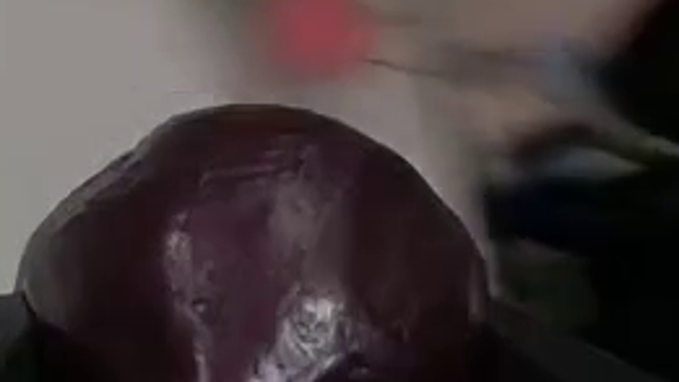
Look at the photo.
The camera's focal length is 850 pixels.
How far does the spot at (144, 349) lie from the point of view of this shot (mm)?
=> 88 millimetres
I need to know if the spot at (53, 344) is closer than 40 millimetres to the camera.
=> nope
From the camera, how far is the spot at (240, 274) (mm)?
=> 92 millimetres
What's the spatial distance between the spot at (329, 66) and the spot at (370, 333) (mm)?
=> 428 millimetres
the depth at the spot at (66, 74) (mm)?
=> 358 millimetres
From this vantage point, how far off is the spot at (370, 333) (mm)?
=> 93 millimetres
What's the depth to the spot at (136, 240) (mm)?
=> 93 millimetres
